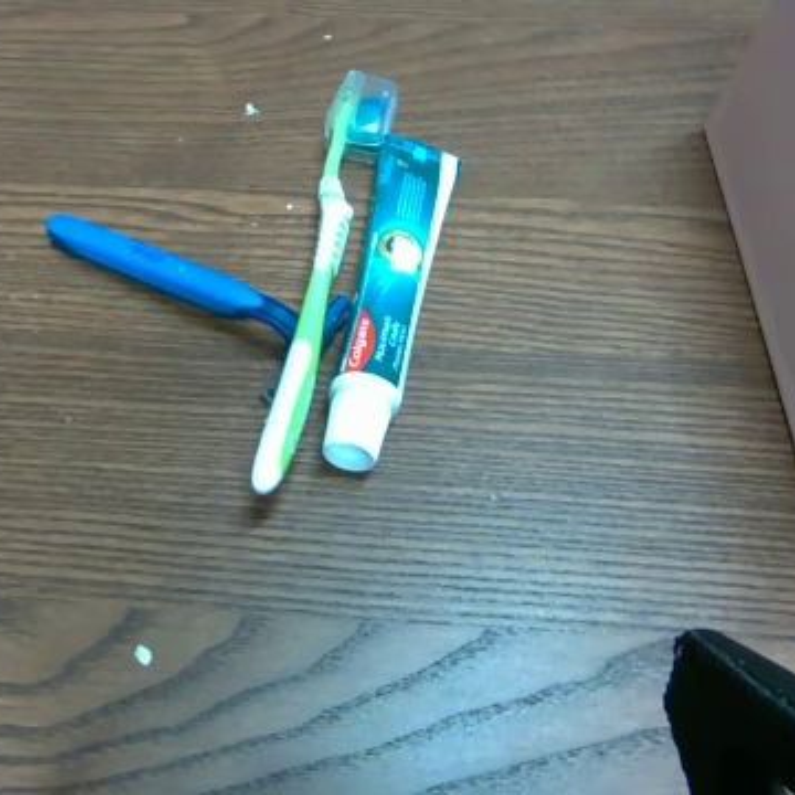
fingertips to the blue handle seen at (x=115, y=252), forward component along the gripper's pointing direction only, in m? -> 0.17 meters
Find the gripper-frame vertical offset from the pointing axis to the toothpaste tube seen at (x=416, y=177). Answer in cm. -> Up: 3 centimeters
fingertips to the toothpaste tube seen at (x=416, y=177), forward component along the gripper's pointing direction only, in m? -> 0.20 meters
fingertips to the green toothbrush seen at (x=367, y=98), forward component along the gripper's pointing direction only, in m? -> 0.25 meters
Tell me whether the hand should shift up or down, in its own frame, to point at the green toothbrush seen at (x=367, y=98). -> Up
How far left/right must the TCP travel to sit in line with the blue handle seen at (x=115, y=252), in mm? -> Left: 70 millimeters
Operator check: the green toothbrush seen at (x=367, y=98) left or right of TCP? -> Right
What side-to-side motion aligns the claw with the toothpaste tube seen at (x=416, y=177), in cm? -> Right: 3 centimeters
